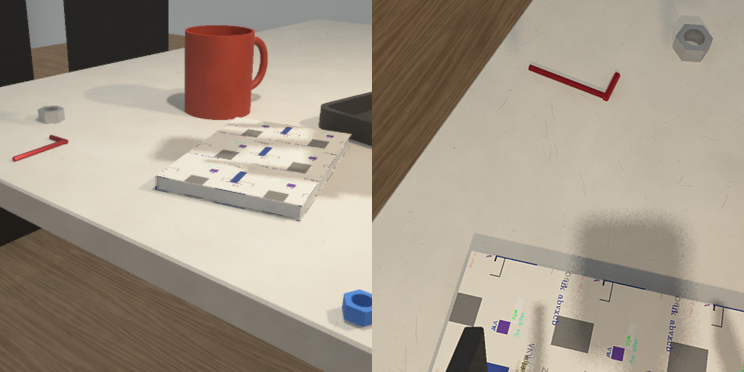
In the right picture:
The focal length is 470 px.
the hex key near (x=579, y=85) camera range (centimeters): 35.1
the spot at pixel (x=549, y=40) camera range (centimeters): 37.4
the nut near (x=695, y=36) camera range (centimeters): 36.6
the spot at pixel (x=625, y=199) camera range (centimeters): 31.9
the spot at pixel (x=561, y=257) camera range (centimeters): 30.4
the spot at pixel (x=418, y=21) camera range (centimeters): 148.1
